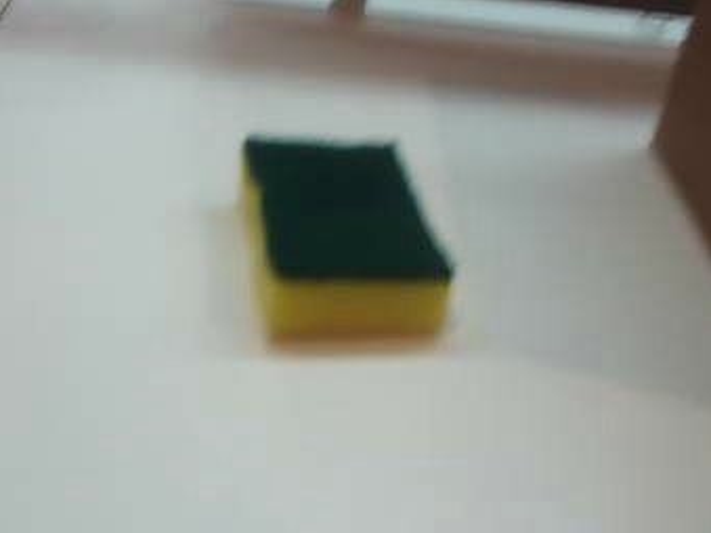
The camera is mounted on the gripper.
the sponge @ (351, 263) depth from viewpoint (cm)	35.0
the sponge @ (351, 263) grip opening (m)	0.070
